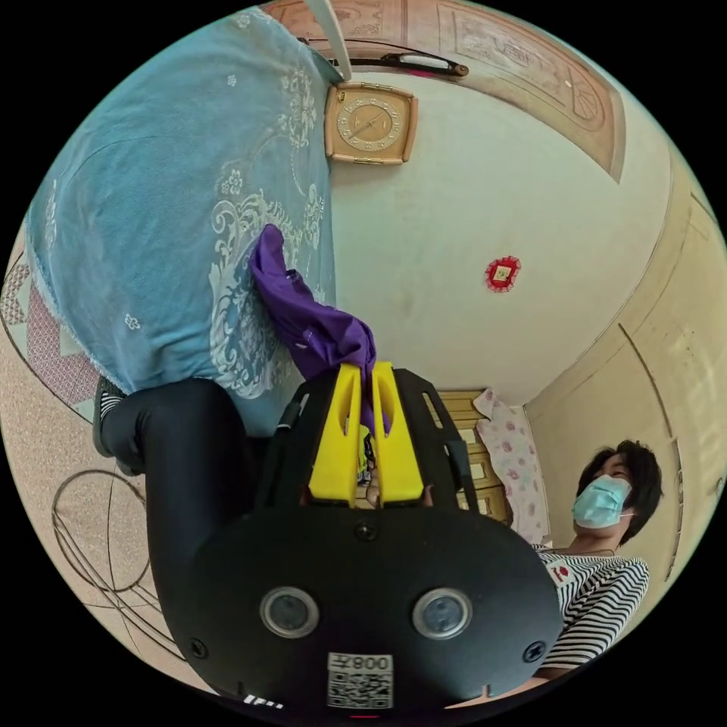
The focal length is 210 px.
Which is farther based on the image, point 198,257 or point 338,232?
point 338,232

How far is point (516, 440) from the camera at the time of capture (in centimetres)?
234.9

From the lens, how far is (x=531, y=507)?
5.793 feet

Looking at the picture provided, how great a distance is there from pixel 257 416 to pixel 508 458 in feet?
9.346

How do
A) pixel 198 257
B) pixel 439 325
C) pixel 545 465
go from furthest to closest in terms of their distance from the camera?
pixel 545 465 > pixel 439 325 > pixel 198 257

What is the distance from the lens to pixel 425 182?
0.932m

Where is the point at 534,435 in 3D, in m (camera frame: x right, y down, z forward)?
(2.841, 1.115, 2.842)

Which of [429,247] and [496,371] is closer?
[429,247]

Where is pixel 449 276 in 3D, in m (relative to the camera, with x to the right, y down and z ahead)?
(0.628, -0.711, 1.459)

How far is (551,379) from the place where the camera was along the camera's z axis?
8.488 feet

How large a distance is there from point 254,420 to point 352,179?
1319 mm

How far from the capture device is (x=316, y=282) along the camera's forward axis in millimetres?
959

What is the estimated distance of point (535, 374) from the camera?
2483mm

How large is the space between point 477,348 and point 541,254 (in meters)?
1.175

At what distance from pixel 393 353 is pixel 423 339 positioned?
0.355 meters

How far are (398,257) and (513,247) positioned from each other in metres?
0.889

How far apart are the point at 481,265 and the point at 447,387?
1.744 m

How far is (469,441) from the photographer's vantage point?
237.5 cm

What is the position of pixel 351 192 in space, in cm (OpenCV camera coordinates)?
(-9.1, -104.7, 99.5)

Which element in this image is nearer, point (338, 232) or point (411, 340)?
point (338, 232)

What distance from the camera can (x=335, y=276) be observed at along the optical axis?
4.841ft

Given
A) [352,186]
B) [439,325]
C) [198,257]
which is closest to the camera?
[198,257]

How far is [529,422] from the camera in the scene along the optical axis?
118.66 inches
